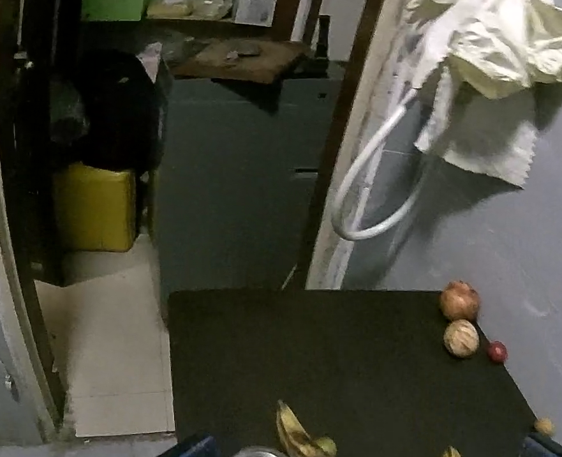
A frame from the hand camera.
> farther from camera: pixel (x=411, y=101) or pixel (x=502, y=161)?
pixel (x=411, y=101)
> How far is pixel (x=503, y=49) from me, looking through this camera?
approx. 521 millimeters
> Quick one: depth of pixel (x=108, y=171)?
approx. 1706 millimeters
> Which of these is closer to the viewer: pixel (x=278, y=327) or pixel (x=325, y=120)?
pixel (x=278, y=327)
